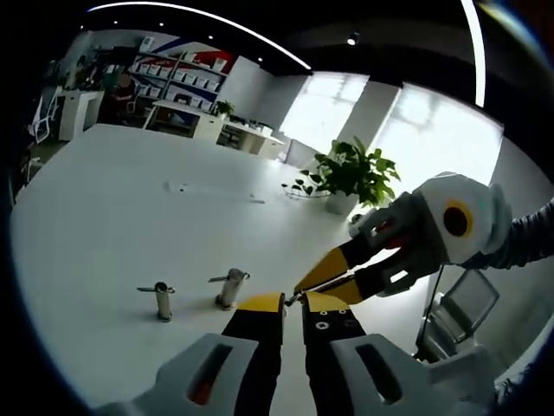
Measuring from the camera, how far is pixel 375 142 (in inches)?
94.99

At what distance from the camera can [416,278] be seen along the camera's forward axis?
0.415 ft

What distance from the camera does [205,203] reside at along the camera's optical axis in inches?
15.84

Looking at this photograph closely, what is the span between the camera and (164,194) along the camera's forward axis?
345 mm

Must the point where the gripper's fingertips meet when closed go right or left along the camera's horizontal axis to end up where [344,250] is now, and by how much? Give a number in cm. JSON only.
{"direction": "right", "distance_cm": 3.8}

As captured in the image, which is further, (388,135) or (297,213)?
(388,135)

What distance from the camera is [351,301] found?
0.13 metres

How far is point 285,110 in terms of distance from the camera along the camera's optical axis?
13.620ft

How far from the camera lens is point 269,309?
8.5cm

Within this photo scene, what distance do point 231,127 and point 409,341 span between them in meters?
4.52

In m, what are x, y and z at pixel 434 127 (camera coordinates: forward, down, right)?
(1.801, -1.207, 2.082)

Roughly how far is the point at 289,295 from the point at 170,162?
1.729ft

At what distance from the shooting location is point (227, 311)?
0.680ft

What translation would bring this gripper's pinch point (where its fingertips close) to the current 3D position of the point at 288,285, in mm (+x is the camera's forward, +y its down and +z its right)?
(192, 71, -5)

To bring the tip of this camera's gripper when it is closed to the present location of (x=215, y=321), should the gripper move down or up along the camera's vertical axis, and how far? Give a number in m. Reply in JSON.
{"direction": "down", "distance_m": 0.077}

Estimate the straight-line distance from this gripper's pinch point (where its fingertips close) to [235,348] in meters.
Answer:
0.07

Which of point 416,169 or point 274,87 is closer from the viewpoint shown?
point 416,169

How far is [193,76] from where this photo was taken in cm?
320.2

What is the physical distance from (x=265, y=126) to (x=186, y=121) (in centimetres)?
215.7

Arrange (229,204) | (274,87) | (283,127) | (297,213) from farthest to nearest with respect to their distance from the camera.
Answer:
(274,87), (283,127), (297,213), (229,204)

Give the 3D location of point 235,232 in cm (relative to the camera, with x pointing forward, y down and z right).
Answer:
(36.7, 4.2, -11.2)

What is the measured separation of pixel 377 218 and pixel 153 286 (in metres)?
0.27

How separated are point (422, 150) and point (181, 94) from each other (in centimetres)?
527.2

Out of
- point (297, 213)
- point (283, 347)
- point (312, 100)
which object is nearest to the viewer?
point (283, 347)

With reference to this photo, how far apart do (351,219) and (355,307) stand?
57.4 centimetres

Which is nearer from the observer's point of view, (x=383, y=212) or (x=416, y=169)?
(x=383, y=212)

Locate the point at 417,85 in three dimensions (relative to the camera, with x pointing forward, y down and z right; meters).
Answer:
(1.859, -2.030, 2.052)
